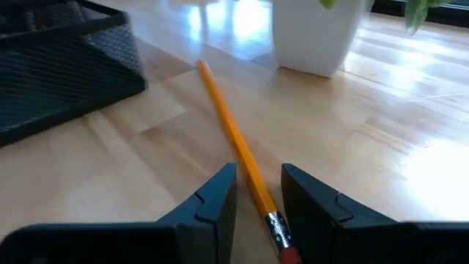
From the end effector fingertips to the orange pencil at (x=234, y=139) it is 3.5 centimetres.
